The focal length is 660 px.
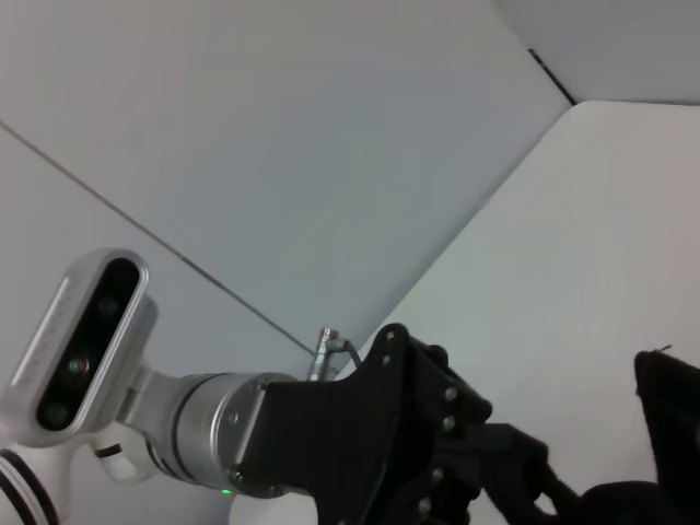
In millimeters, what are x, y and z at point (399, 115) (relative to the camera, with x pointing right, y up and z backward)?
(44, 159, -706)

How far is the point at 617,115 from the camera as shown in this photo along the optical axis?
2.179 feet

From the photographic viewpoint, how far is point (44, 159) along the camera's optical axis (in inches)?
23.95

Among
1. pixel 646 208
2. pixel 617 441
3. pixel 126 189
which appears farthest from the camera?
pixel 126 189

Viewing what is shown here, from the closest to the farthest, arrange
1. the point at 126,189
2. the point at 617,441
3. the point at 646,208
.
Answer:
the point at 617,441, the point at 646,208, the point at 126,189

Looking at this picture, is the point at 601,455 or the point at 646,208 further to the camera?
the point at 646,208

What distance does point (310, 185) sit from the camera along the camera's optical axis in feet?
2.28

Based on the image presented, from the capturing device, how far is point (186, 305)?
2.257 feet

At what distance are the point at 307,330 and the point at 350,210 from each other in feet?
0.47

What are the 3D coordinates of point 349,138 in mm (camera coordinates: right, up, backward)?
(-9, 132, -695)

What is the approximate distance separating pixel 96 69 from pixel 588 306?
1.546 feet

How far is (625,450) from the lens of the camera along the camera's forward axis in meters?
0.42

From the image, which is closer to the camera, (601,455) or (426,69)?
(601,455)

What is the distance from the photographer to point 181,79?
62.6 cm

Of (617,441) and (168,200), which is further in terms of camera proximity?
(168,200)

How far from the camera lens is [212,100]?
64.0cm

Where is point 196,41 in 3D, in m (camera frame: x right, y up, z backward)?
(-0.150, 0.208, -0.621)

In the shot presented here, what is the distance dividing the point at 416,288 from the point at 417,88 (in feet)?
0.71

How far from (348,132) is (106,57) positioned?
23.9 cm

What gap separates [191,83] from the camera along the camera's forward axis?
630 mm

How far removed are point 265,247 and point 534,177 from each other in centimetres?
29.4

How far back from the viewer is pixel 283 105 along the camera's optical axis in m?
0.66

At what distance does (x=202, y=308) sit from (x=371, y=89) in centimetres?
28.9
